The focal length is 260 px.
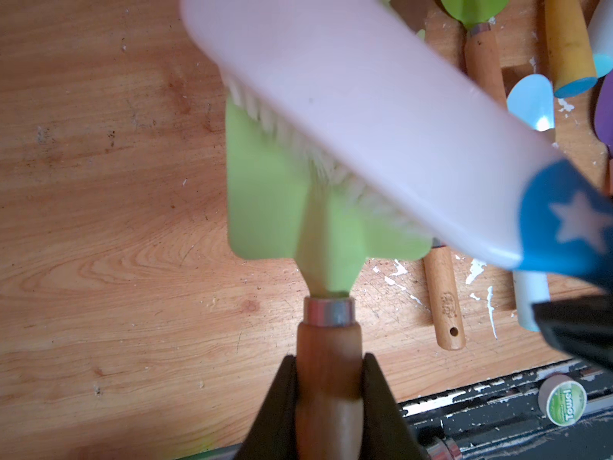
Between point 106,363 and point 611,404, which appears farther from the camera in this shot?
point 611,404

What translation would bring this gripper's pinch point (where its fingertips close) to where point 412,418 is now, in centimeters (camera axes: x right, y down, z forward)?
(9.7, 12.5, 15.4)

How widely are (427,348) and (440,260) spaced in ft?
0.288

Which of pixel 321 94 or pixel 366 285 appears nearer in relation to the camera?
pixel 321 94

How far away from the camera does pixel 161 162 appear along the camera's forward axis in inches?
8.29

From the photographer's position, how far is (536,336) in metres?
0.243

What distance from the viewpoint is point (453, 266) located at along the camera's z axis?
211 millimetres

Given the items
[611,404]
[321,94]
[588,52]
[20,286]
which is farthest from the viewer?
[611,404]

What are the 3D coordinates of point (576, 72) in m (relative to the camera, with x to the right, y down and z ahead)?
(0.208, -0.114, 0.179)

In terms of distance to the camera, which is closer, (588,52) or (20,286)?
(588,52)

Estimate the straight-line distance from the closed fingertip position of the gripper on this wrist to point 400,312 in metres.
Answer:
0.162

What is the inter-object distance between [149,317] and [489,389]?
325 mm

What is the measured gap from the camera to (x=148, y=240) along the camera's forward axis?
0.714 ft

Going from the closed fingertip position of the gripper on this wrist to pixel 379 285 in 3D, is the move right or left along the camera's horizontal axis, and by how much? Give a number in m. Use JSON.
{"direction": "right", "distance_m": 0.059}

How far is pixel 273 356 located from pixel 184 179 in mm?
160

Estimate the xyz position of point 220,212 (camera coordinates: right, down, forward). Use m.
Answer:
(-0.070, -0.014, 0.217)

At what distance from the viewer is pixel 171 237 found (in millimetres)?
218

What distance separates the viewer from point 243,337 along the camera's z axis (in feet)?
0.758

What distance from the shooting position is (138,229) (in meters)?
0.216

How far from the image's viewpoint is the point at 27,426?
0.763 ft

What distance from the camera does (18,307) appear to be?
0.220 m

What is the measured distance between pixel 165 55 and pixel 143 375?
0.244 meters

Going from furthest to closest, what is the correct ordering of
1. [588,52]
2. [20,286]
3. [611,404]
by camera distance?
[611,404], [20,286], [588,52]

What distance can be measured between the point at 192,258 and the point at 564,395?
0.380 meters

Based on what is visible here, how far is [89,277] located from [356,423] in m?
0.240

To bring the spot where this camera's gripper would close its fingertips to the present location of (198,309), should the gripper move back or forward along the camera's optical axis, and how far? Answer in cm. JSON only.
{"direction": "forward", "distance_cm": 13.0}

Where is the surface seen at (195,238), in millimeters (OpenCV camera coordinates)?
(-90, 6, 219)
